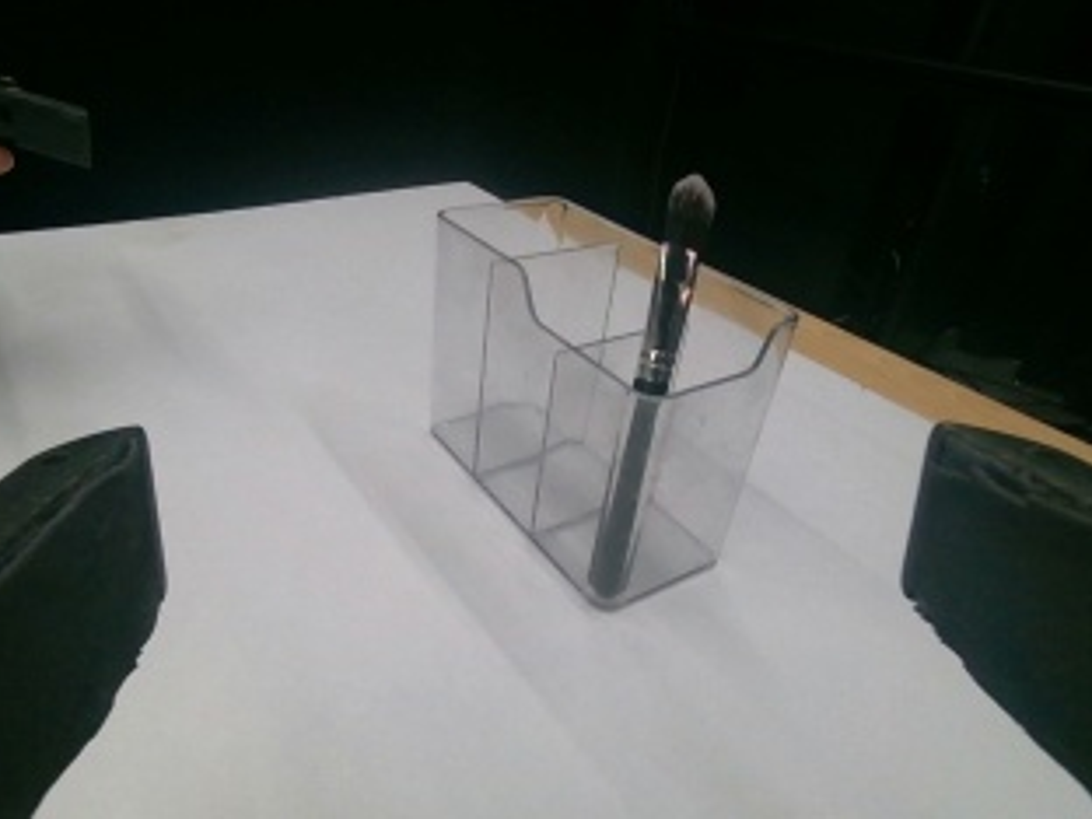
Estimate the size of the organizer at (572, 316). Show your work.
Actual size ≈ 12.1 cm
Opposite edges: (530, 536), (629, 233)
Size in the image = √((629 - 530)² + (536 - 233)²) = 319 px
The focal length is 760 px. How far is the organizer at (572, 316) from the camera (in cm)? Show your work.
Distance from the camera = focal length · actual size / size in the image = 760 · 12.1 / 319 = 28.8 cm
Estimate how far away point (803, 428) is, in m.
0.371
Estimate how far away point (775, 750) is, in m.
0.221
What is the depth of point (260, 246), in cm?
52.7
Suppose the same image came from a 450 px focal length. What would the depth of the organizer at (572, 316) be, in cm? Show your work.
Distance from the camera = focal length · actual size / size in the image = 450 · 12.1 / 319 = 17.1 cm
